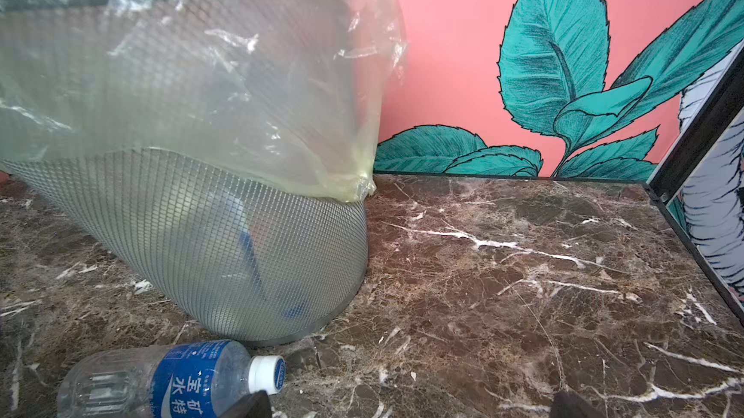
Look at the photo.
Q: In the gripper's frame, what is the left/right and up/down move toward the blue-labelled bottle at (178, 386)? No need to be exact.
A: 178 mm left, 107 mm down
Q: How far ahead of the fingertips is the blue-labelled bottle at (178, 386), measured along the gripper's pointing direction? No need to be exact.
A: 95 mm
